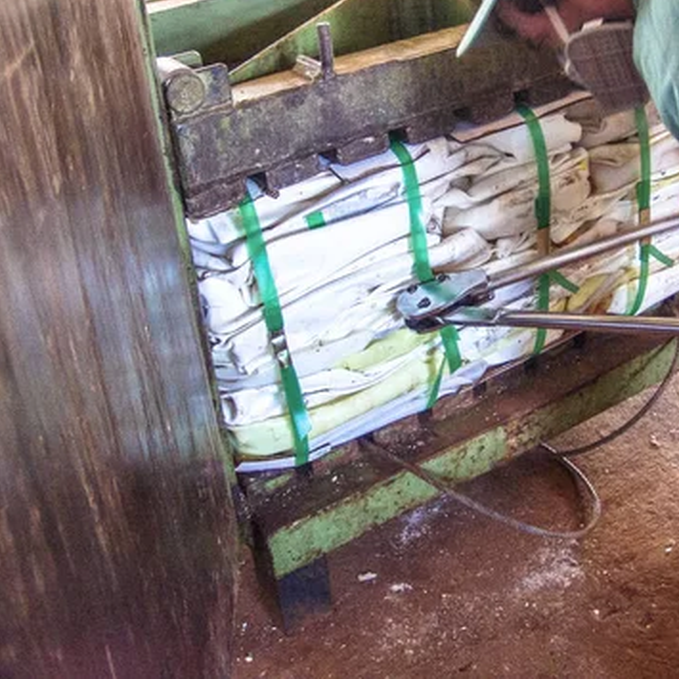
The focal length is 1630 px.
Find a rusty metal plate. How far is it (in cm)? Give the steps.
Location: (352, 111)
Opposite edges: (180, 157), (551, 58)
Apparent span = √((551 − 180)² + (157 − 58)²) = 384 px
Real span ≈ 52.7 cm
Distance = focal length × real span ÷ apparent span = 1630 × 52.7 ÷ 384 = 223.7 cm
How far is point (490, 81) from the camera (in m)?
2.359
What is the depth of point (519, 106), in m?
2.433
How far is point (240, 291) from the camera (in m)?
2.206
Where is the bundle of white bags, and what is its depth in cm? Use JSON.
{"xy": [461, 232], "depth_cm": 239.5}
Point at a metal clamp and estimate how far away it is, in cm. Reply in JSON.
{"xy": [481, 289], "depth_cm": 237.4}
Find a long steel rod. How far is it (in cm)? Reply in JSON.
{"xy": [601, 324], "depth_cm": 239.2}
